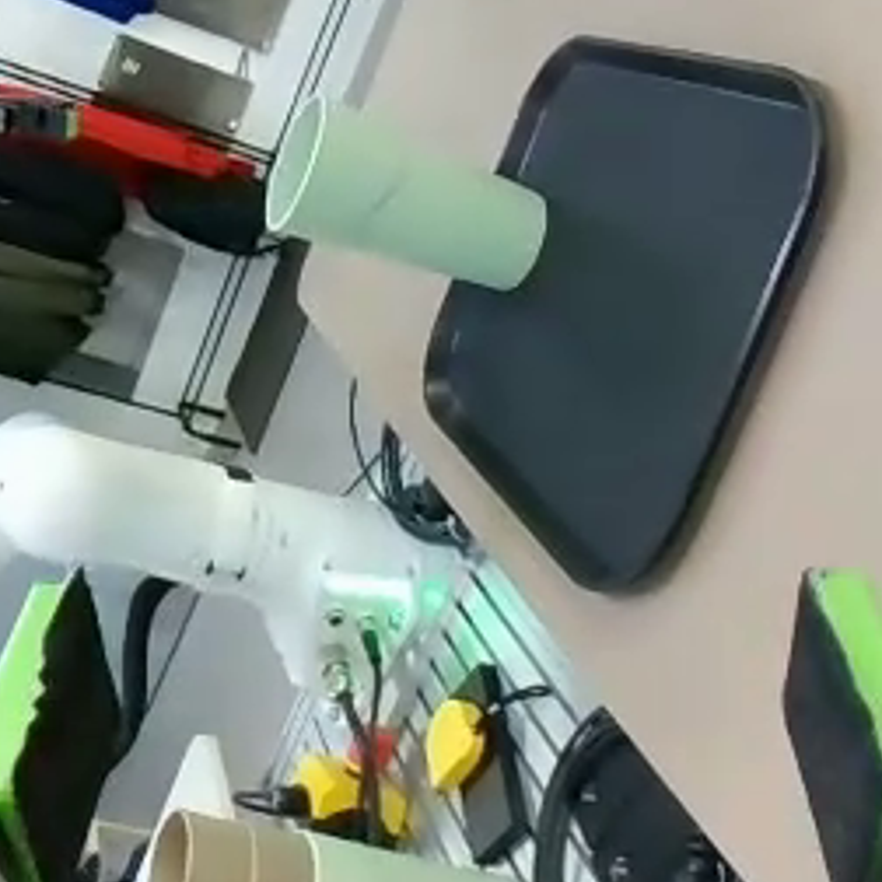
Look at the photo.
Okay, and how long is the green cup at [362, 187]?
a: 2.4 centimetres b: 4.6 centimetres c: 16.8 centimetres d: 8.8 centimetres
Answer:
c
the green cup at [362, 187] how wide
a: 10.7 centimetres b: 4.1 centimetres c: 6.6 centimetres d: 17.3 centimetres
Answer:
c
depth of the green cup at [362, 187]
a: 72.0 centimetres b: 120.4 centimetres
Answer:
a
